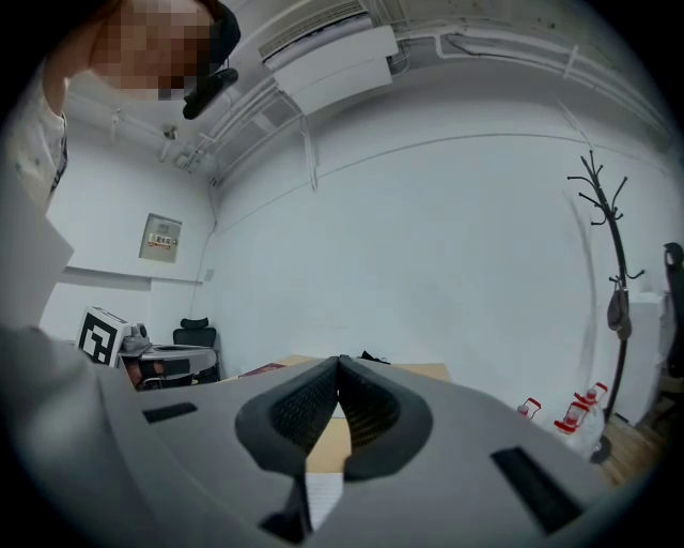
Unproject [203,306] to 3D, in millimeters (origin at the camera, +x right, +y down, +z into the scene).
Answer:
(-1752, 376, 1678)

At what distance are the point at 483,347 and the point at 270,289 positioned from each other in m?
1.462

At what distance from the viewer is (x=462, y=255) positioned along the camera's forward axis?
716 mm

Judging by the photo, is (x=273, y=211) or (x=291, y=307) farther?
(x=273, y=211)

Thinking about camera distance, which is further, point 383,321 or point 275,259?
point 275,259

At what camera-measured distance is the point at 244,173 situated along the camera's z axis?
67.64 inches

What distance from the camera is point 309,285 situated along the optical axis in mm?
1093

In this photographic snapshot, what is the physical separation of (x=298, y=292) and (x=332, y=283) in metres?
0.282

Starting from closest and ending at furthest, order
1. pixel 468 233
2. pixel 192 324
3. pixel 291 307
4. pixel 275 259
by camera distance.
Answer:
pixel 468 233 < pixel 291 307 < pixel 275 259 < pixel 192 324

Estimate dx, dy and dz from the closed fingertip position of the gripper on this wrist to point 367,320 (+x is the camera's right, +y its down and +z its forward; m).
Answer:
(0.156, 0.196, 0.796)

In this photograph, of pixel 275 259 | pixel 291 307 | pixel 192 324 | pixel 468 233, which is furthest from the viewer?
pixel 192 324

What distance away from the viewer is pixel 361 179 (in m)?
1.007

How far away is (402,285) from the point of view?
83.7cm

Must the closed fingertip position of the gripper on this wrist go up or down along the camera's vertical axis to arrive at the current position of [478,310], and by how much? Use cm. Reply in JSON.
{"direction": "down", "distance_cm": 11.6}

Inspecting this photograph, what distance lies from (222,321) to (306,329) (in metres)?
1.218

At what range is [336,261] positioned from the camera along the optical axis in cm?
102.3

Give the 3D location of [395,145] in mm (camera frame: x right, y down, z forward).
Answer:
(389, -935, 924)

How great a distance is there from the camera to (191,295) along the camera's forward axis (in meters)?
1.567

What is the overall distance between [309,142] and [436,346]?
1.814 metres

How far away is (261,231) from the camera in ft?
4.568

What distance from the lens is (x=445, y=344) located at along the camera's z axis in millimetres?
710

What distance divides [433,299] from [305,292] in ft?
2.628

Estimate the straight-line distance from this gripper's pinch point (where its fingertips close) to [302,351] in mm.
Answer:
1103

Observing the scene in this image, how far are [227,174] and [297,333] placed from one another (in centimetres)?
236.0

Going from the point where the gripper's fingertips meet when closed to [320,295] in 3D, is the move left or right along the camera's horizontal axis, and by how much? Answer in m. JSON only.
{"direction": "left", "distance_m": 0.130}

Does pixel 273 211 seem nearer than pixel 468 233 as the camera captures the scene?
No

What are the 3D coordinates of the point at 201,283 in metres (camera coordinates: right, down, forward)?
(-1.787, 0.076, 1.691)
